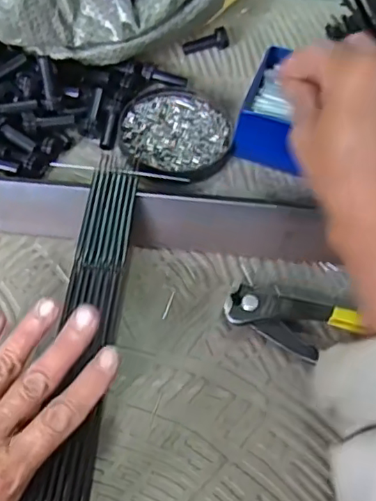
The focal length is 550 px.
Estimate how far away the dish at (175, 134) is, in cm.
41.9
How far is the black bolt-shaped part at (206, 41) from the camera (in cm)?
47.0
